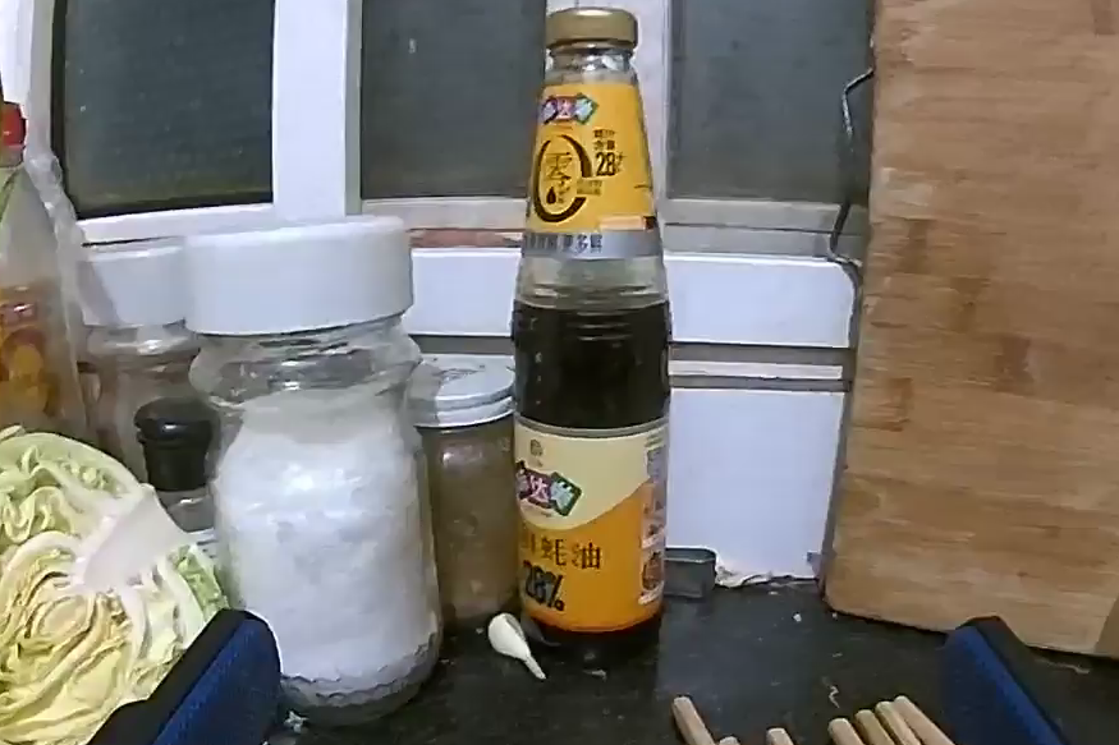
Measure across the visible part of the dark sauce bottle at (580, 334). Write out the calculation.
True span ≈ 5.5 cm
Endpoints: (513, 334), (669, 334)
Span in the image = 669 - 513 = 156 px
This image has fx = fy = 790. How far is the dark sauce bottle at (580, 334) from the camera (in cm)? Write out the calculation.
Distance from the camera = focal length × true span / span in the image = 790 × 5.5 / 156 = 27.9 cm
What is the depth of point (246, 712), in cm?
9.1
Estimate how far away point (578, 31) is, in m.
0.250
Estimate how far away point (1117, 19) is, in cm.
24.7
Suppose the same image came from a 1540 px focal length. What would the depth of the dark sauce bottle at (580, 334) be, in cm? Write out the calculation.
Distance from the camera = focal length × true span / span in the image = 1540 × 5.5 / 156 = 54.3 cm
